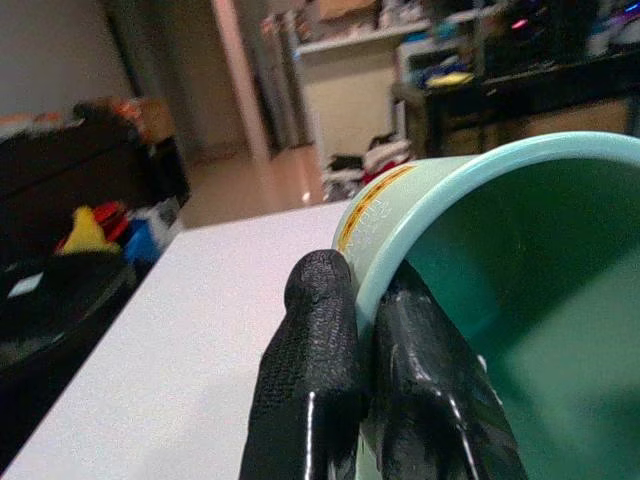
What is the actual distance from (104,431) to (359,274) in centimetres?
31.9

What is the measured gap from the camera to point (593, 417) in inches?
4.27

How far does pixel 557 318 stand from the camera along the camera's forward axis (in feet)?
0.418

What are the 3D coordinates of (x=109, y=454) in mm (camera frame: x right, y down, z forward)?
(-149, 152, 286)

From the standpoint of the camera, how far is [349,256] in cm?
9.0

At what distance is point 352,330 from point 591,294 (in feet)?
0.291

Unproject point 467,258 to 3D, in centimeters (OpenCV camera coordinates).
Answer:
(5.2, 0.7, 14.3)

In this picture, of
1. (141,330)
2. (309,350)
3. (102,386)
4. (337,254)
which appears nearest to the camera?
(309,350)

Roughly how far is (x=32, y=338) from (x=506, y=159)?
111.6 cm

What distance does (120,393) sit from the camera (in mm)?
342

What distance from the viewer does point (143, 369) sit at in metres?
0.365

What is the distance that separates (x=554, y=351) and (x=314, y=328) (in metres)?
0.098

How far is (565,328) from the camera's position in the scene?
0.124 m

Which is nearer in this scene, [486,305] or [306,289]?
[306,289]

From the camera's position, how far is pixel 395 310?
0.221 feet

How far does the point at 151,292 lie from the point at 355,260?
469mm

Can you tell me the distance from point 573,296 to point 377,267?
3.33 inches

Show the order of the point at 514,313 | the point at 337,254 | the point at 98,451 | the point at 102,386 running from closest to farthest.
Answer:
the point at 337,254
the point at 514,313
the point at 98,451
the point at 102,386

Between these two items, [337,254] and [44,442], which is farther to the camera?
[44,442]

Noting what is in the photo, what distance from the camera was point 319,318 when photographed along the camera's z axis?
2.56 inches

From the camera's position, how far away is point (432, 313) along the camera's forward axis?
6.6 cm

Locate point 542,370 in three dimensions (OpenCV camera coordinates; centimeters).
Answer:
(6.9, 4.1, 12.5)
